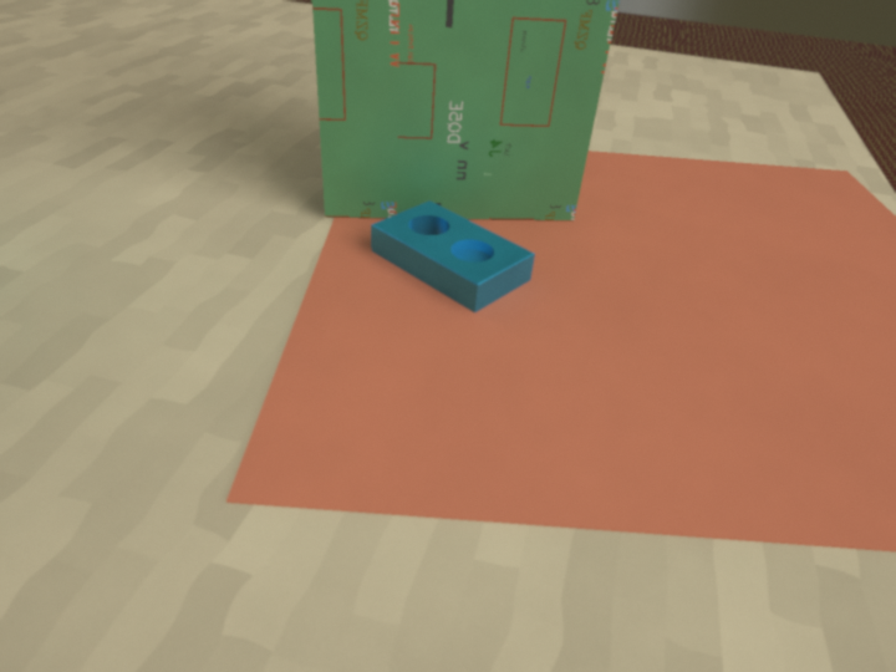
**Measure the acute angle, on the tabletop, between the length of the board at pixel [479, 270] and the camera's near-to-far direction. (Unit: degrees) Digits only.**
49

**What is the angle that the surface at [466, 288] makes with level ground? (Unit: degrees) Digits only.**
89

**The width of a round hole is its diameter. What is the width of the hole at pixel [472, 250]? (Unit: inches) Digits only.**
0.7

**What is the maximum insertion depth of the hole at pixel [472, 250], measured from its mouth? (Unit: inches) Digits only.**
0.2

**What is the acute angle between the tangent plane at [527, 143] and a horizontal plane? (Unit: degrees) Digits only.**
90

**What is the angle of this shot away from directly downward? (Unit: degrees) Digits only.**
52

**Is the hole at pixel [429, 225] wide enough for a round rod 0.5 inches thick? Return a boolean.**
true

